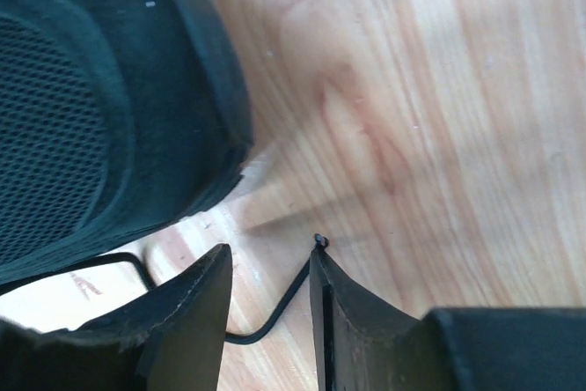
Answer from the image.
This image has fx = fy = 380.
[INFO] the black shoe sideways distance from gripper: 37mm to the left
